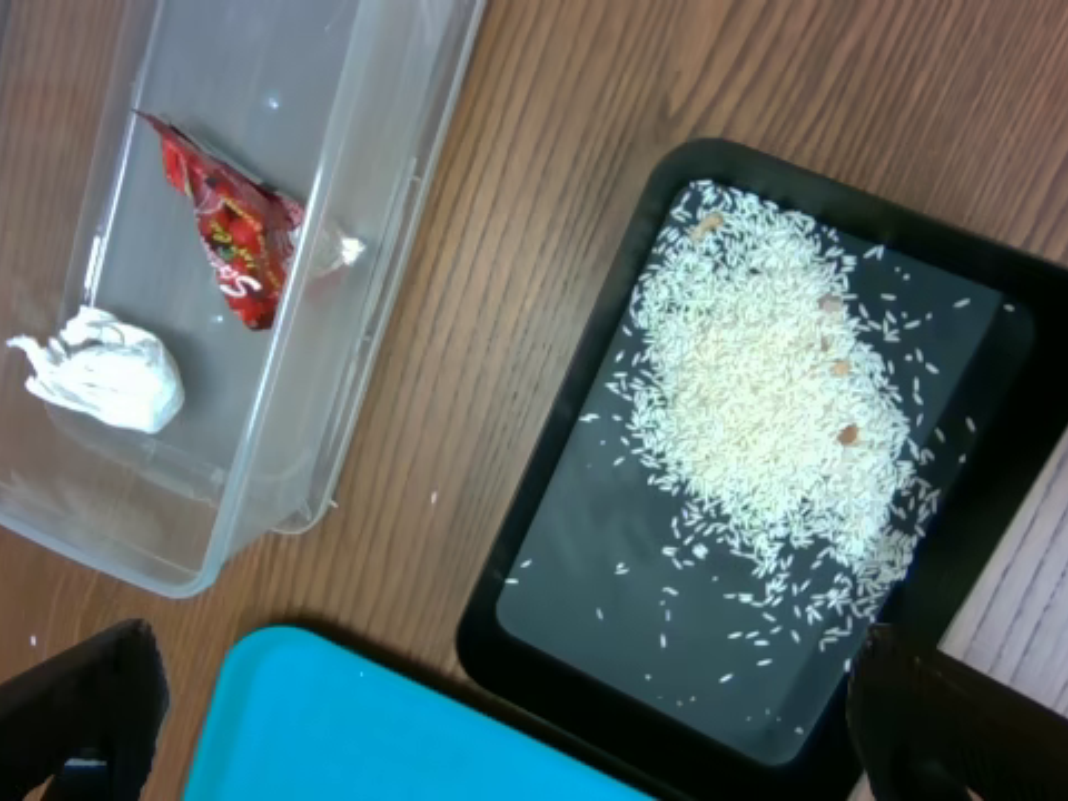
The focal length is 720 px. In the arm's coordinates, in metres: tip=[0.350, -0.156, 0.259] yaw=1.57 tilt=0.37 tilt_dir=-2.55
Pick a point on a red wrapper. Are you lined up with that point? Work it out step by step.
Red wrapper: pixel (250, 214)
Where the gripper would land: (621, 402)
Gap right in the picture ≈ -0.177 m
Gap up in the picture ≈ 0.091 m
Picture right, in the arm's axes = (cos(yaw), sin(yaw)) = (cos(1.57), sin(1.57)) = (0.001, 1.000)
Picture up, in the arm's axes = (-sin(yaw), cos(yaw)) = (-1.000, 0.001)
Move = gap right × picture right + gap up × picture up = -0.177 × (0.001, 1.000) + 0.091 × (-1.000, 0.001) = (-0.091, -0.177) m
Goal = tip + move = (0.350, -0.156) + (-0.091, -0.177) = (0.259, -0.333) m
Distance to move = √((-0.091)² + (-0.177)²) = 0.199 m
Lined up (within 0.02 m)? 0.199 ≥ 0.02, so no
